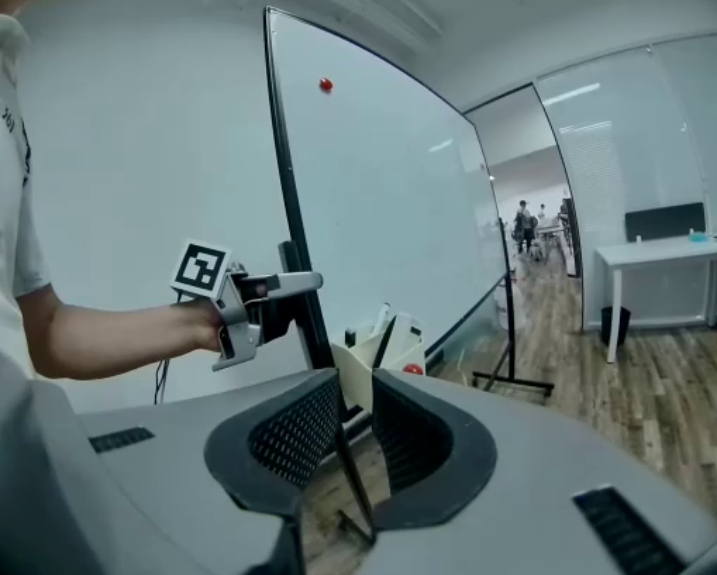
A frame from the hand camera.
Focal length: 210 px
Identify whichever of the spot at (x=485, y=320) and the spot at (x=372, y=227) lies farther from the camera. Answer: the spot at (x=485, y=320)
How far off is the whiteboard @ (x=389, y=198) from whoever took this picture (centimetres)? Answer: about 41.6 cm
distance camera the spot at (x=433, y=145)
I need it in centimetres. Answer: about 55.5 cm
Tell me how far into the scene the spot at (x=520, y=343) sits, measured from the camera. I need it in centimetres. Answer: about 163.6 cm
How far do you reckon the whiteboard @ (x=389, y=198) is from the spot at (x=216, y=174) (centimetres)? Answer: about 86.3 cm
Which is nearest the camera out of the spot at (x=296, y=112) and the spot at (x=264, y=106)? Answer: the spot at (x=296, y=112)
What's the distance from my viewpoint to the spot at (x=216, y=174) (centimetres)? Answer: about 77.9 cm
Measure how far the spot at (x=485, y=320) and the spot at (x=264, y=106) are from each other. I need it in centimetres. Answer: about 249.1 cm
